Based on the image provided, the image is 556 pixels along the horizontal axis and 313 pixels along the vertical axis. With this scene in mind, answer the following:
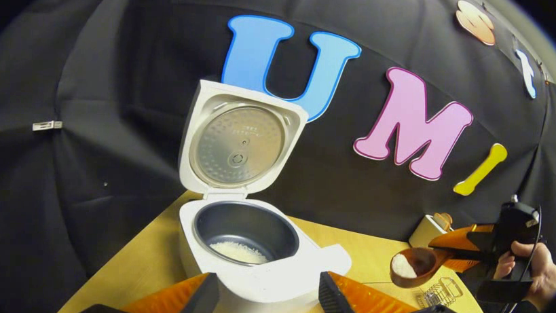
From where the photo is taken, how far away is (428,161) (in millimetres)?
587

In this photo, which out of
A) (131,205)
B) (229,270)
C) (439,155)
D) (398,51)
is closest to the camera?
(229,270)

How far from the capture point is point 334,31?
456 millimetres

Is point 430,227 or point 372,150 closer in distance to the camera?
point 372,150

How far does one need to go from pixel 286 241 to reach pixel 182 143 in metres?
0.294

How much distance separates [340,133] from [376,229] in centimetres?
46.1

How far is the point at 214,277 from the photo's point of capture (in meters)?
0.126

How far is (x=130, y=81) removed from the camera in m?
0.517

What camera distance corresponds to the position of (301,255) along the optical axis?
29.4 cm

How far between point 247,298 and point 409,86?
641 mm

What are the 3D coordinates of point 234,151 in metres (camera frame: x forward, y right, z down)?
(0.426, -0.086, -0.012)

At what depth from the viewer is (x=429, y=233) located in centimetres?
65.7

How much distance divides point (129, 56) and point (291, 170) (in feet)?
2.130

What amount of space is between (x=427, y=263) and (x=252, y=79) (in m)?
0.579

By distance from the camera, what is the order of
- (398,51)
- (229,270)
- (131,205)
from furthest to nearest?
(131,205), (398,51), (229,270)

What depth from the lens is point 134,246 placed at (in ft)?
1.209

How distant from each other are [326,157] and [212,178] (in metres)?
0.330

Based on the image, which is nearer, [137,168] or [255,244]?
[255,244]

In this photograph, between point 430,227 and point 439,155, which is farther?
point 430,227

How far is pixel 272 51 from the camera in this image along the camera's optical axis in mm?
486

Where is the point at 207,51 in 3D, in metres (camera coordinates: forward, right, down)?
(0.488, -0.178, -0.318)

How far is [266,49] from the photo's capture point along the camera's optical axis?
0.484 metres

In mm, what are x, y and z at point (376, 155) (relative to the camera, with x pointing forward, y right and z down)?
(594, 289, -11)
